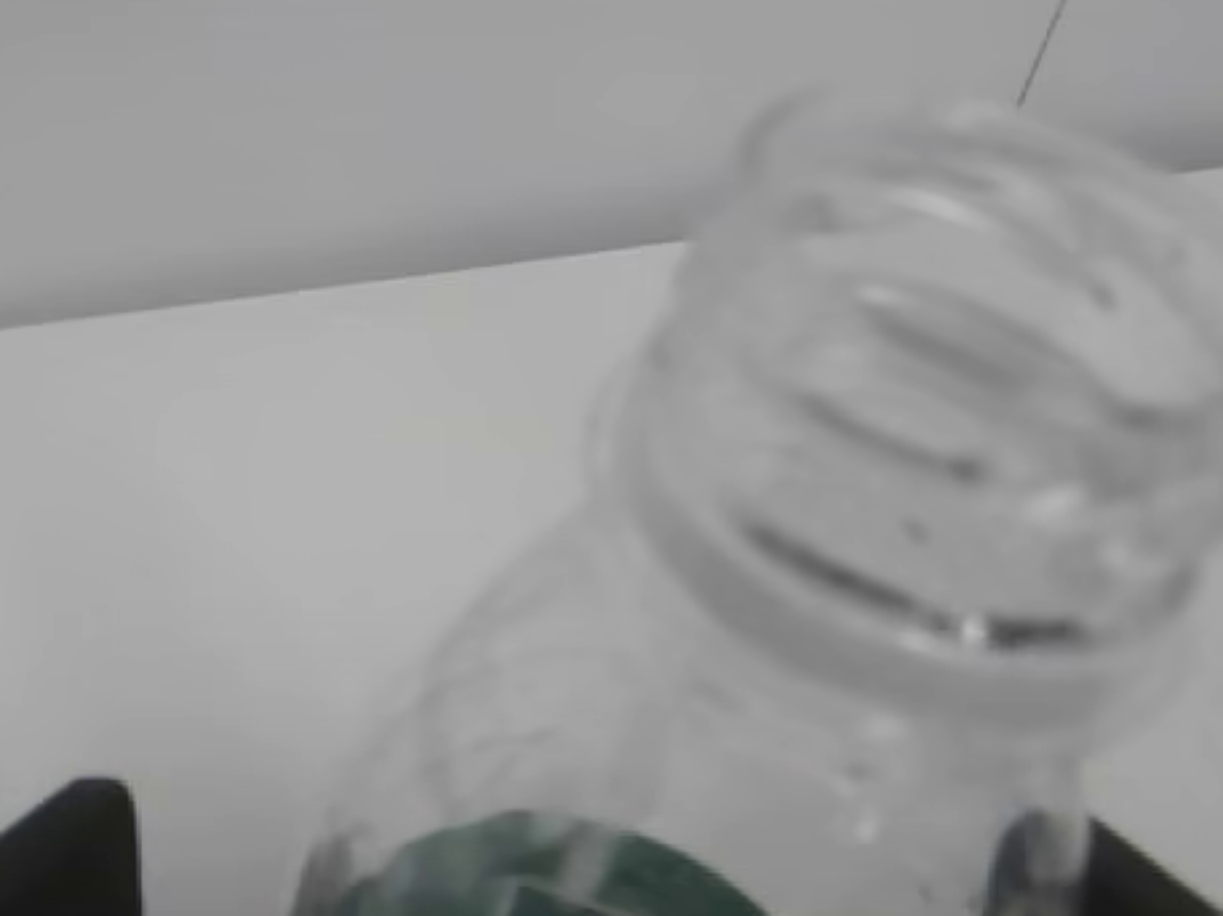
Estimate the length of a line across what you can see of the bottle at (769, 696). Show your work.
Physical size ≈ 12.7 cm
Edge pixels: (490, 592), (1083, 814)
Size in pixels = √((1083 − 490)² + (814 − 592)²) = 633 px
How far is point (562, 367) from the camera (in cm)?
35.3
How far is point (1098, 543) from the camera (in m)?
0.333
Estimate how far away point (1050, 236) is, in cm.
47.3
